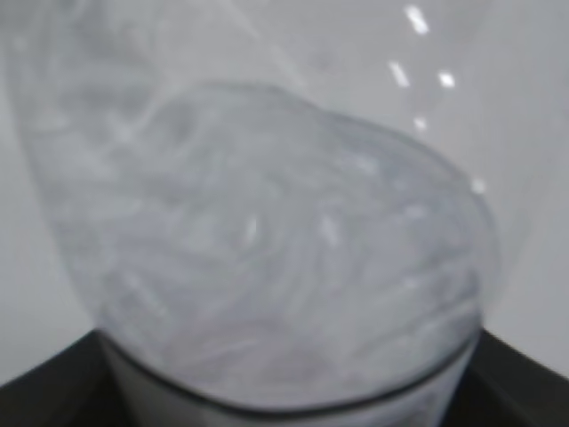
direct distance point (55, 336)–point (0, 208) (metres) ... 0.079
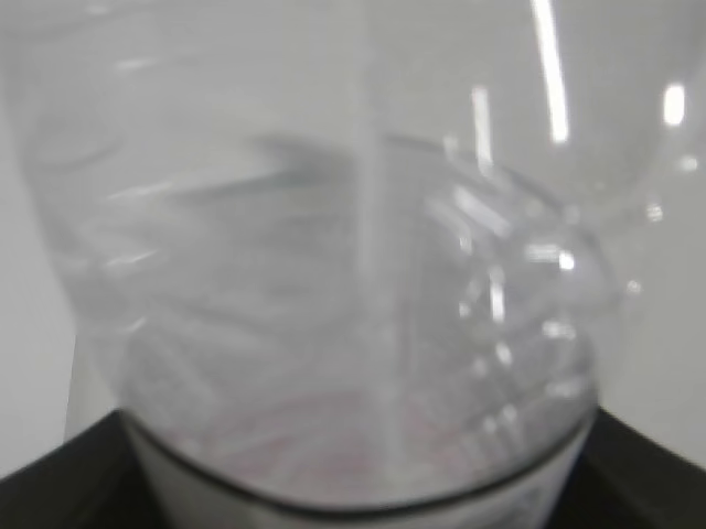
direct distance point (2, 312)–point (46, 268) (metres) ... 0.027
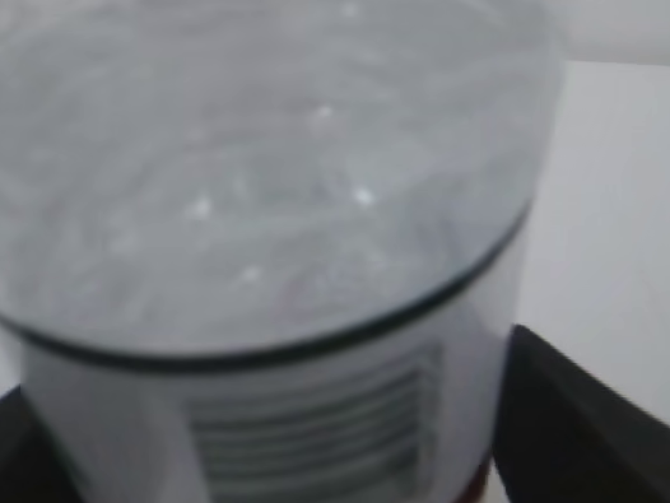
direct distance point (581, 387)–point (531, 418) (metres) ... 0.009
